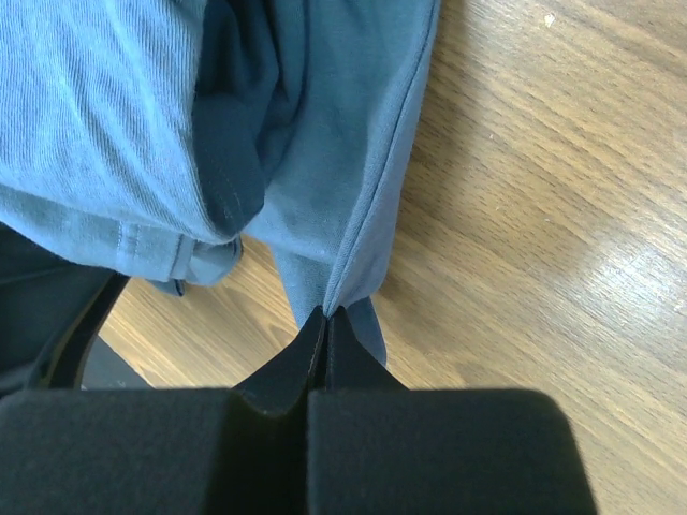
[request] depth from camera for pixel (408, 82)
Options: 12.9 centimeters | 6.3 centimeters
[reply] 12.9 centimeters
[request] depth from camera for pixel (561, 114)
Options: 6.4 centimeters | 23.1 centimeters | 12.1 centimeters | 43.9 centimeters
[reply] 12.1 centimeters
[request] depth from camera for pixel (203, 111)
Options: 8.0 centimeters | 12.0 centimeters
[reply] 12.0 centimeters
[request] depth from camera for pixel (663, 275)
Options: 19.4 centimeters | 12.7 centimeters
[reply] 12.7 centimeters
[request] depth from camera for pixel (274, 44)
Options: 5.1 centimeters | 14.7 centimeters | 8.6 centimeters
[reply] 14.7 centimeters
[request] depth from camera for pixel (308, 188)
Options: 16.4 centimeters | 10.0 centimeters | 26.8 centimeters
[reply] 16.4 centimeters
